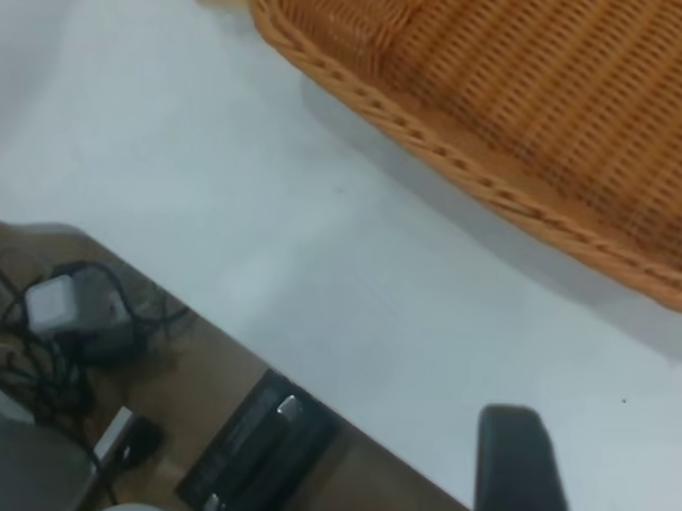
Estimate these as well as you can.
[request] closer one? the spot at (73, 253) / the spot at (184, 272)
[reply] The spot at (184, 272)
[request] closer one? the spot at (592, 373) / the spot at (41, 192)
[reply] The spot at (592, 373)
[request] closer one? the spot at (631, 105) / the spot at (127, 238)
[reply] The spot at (631, 105)
